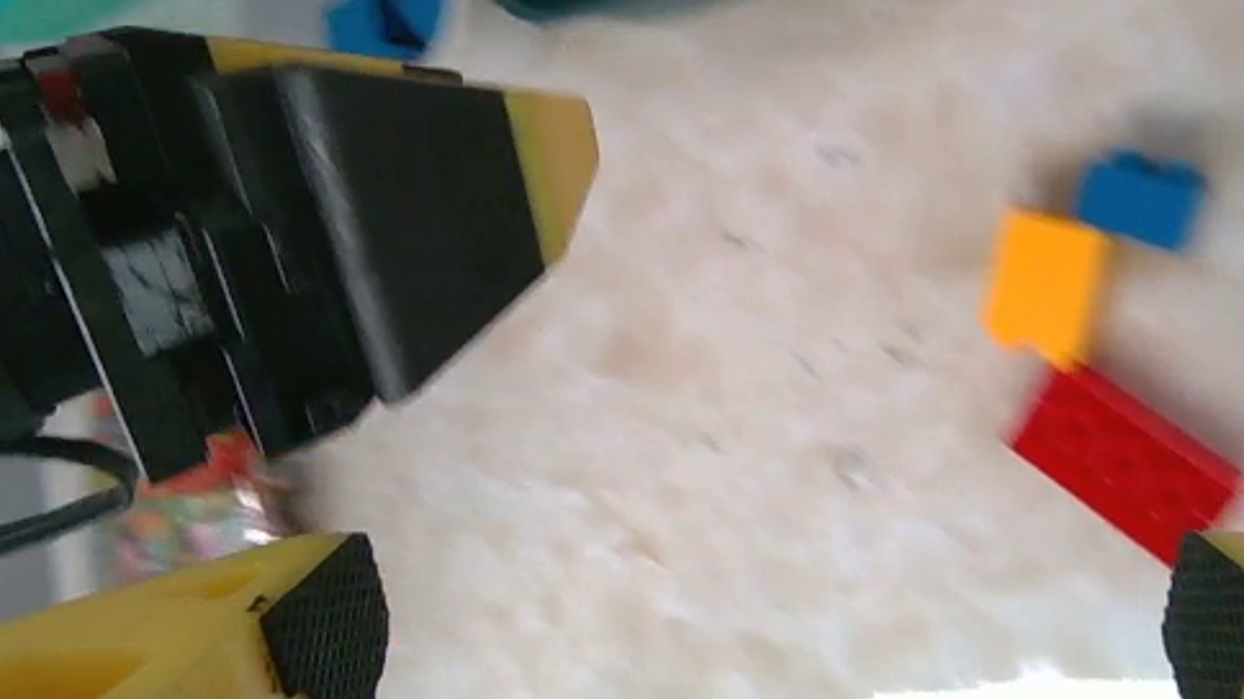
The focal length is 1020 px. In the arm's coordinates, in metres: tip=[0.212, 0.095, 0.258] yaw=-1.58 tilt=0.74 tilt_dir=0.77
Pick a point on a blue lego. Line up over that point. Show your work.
Blue lego: at (1139, 196)
Going straight down, the gripper lands at: (1221, 346)
Error right in the image ≈ -0.016 m
Error up in the image ≈ 0.045 m
Image right, in the arm's axes = (cos(yaw), sin(yaw)) = (cos(-1.58), sin(-1.58)) = (-0.009, -1.000)
Image up, in the arm's axes = (-sin(yaw), cos(yaw)) = (1.000, -0.009)
Move = error right × image right + error up × image up = -0.016 × (-0.009, -1.000) + 0.045 × (1.000, -0.009) = (0.045, 0.016) m
New position = tip + move = (0.212, 0.095) + (0.045, 0.016) = (0.257, 0.111) m
Length of the move = √(0.045² + 0.016²) = 0.048 m
Already lined up (within 0.02 m)? 0.048 ≥ 0.02, so no
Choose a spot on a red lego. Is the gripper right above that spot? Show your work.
Red lego: at (1150, 479)
Going straight down, the gripper lands at: (1221, 346)
Error right in the image ≈ -0.017 m
Error up in the image ≈ -0.038 m
Image right, in the arm's axes = (cos(yaw), sin(yaw)) = (cos(-1.58), sin(-1.58)) = (-0.009, -1.000)
Image up, in the arm's axes = (-sin(yaw), cos(yaw)) = (1.000, -0.009)
Move = error right × image right + error up × image up = -0.017 × (-0.009, -1.000) + (-0.038) × (1.000, -0.009) = (-0.038, 0.017) m
New position = tip + move = (0.212, 0.095) + (-0.038, 0.017) = (0.174, 0.112) m
Length of the move = √((-0.038)² + 0.017²) = 0.042 m
Lined up (within 0.02 m)? 0.042 ≥ 0.02, so no
